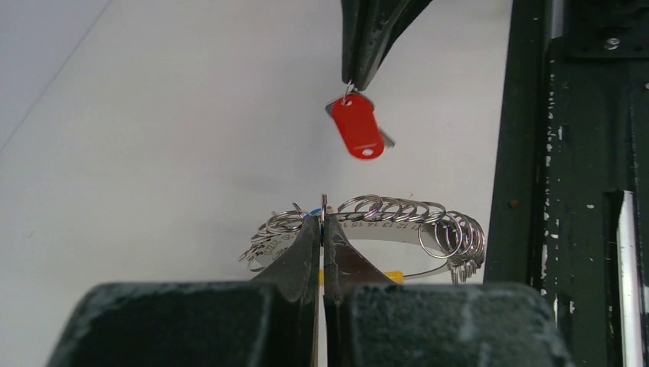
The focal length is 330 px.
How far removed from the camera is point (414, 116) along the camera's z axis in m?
0.34

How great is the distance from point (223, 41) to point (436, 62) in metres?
0.31

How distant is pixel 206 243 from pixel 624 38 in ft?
1.49

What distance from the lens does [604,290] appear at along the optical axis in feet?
0.78

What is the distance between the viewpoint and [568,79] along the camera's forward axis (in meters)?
0.31

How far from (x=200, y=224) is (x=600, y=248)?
14.19 inches

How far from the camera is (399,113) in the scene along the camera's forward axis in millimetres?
350

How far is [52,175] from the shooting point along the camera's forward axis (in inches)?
17.99

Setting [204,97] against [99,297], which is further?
[204,97]

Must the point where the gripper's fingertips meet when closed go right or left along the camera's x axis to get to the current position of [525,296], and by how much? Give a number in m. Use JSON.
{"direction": "right", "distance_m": 0.022}

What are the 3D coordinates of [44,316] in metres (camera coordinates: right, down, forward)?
(-0.309, 0.143, 0.357)

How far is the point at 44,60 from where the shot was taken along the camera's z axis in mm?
549

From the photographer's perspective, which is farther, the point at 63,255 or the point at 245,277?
the point at 63,255

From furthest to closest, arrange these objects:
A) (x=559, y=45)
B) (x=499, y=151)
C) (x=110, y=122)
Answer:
(x=110, y=122)
(x=559, y=45)
(x=499, y=151)

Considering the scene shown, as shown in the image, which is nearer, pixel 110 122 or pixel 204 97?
pixel 204 97

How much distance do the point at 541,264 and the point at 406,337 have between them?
11.00 inches

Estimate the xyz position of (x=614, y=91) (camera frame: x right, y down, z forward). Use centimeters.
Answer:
(26.0, -8.6, 29.6)

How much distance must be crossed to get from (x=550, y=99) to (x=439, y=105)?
10.0 centimetres

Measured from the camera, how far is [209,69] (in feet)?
1.53

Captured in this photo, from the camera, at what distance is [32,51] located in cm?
53.3

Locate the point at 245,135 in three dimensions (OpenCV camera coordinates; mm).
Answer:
(-98, -60, 394)

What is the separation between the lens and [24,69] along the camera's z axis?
20.72 inches

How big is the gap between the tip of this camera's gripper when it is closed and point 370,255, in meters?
0.16

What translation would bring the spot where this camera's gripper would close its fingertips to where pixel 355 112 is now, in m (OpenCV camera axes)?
(0.017, -0.056, 0.025)

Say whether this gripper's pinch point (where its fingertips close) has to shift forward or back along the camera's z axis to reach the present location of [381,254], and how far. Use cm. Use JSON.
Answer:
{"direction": "forward", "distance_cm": 14.2}

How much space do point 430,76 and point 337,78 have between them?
107 mm

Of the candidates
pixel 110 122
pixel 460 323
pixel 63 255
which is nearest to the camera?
pixel 460 323
